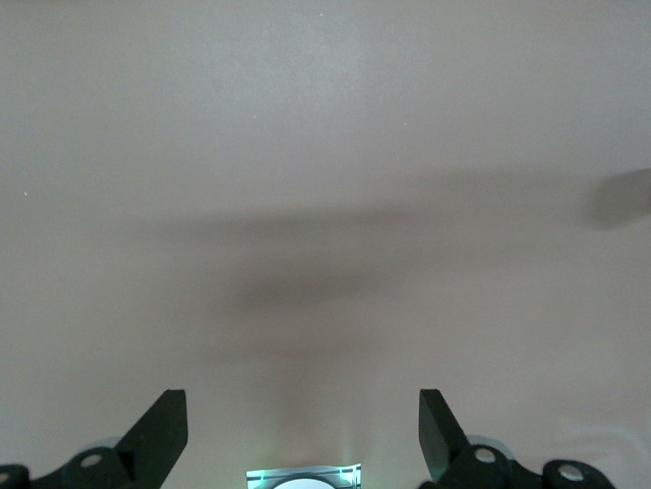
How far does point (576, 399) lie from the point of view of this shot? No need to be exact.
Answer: approximately 69 centimeters
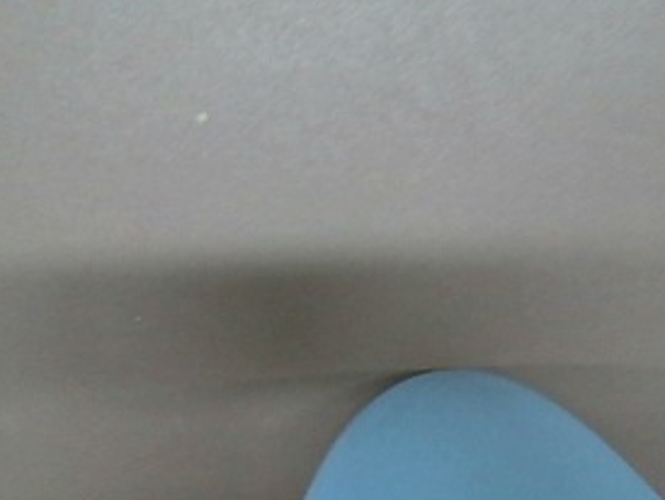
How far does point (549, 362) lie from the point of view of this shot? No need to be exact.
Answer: approximately 21 centimeters
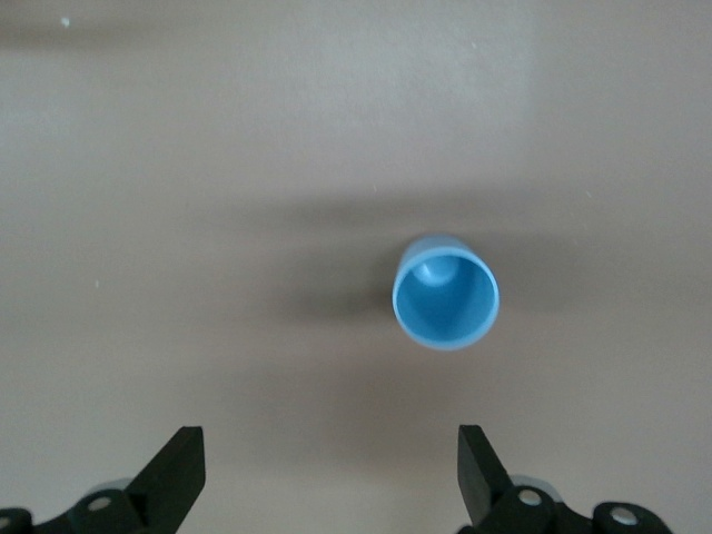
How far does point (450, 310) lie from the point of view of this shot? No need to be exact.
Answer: approximately 40 centimeters
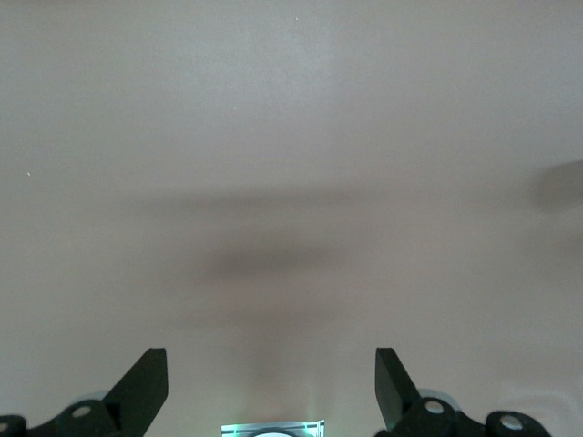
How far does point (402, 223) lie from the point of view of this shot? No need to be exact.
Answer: approximately 57 centimeters
